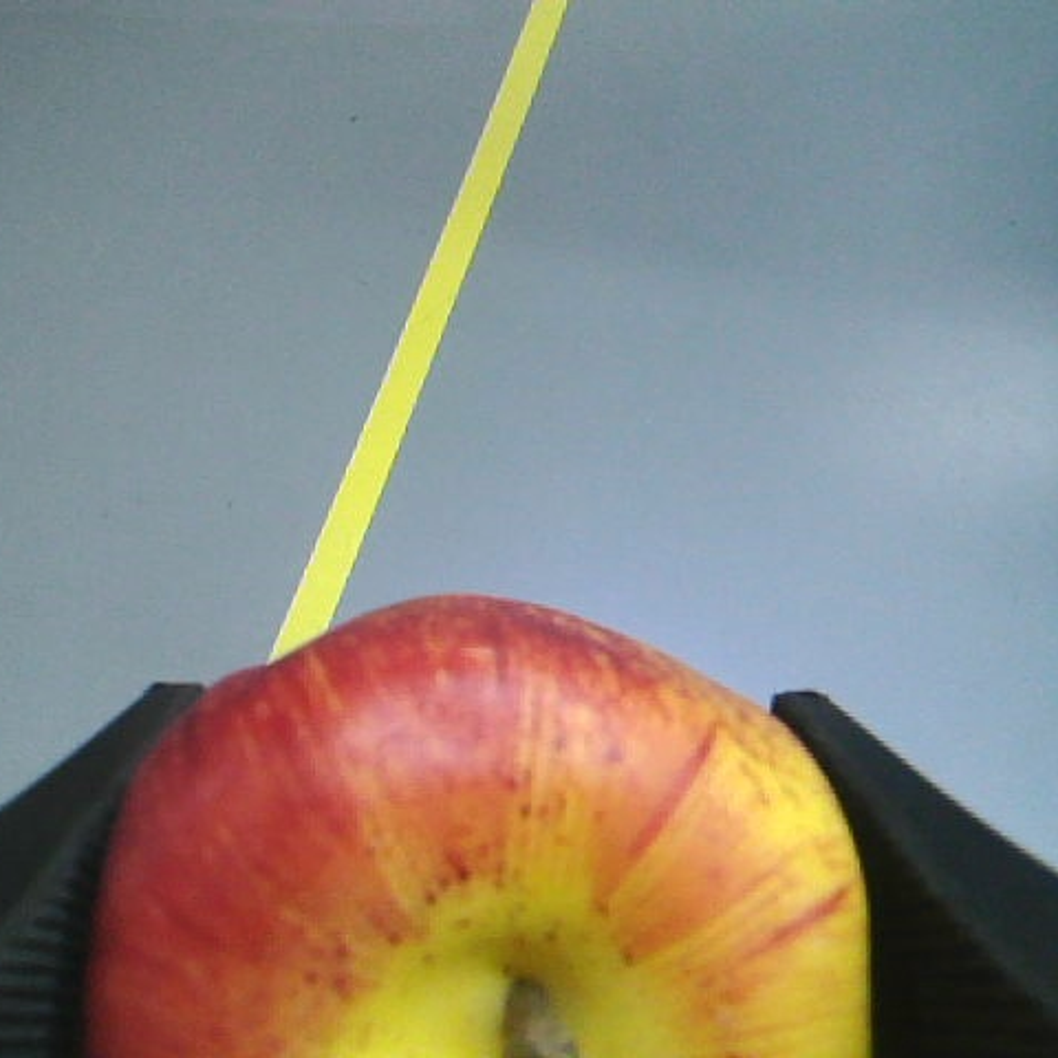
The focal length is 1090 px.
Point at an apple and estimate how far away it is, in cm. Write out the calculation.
Position in the image: (474, 827)
Edge pixels: (117, 826), (845, 826)
Size in pixels = 845 - 117 = 728 px
Actual size ≈ 6.4 cm
Distance from the camera = focal length * actual size / size in pixels = 1090 * 6.4 / 728 = 9.6 cm
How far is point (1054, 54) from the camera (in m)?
1.464
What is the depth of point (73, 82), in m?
1.862
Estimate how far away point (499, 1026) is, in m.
0.090
